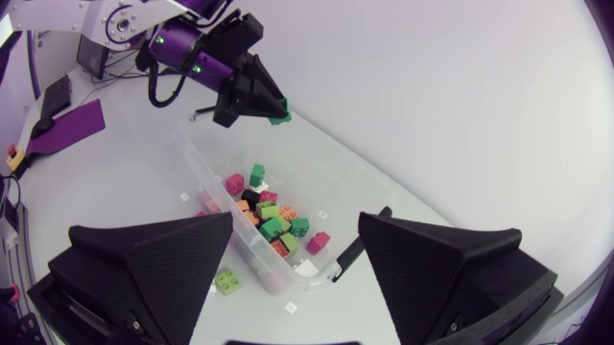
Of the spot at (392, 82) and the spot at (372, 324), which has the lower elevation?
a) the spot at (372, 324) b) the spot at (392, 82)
a

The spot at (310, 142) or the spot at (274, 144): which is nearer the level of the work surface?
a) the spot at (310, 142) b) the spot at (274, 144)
b

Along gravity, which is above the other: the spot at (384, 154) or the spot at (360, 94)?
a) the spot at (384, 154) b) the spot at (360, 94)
b

